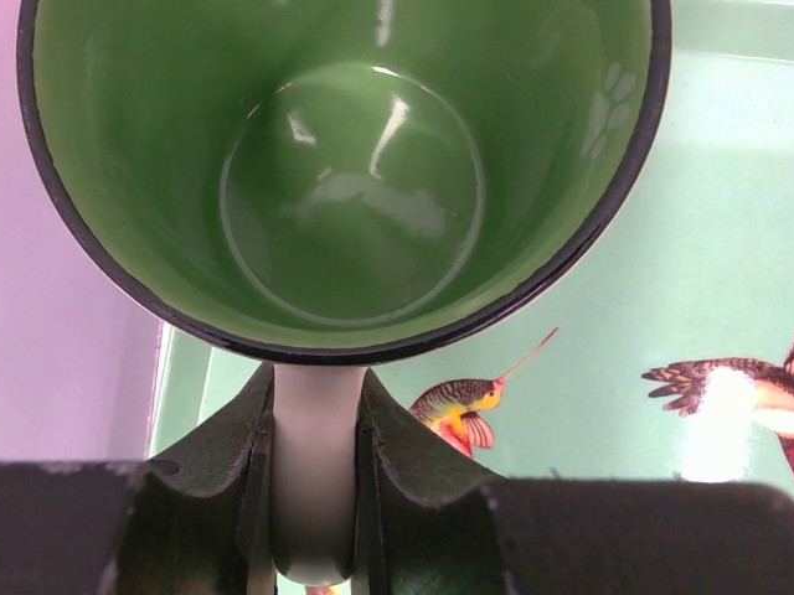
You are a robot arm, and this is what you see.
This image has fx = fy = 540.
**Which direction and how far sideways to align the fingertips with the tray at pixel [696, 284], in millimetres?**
right 123

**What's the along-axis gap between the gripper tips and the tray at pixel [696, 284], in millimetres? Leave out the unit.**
33

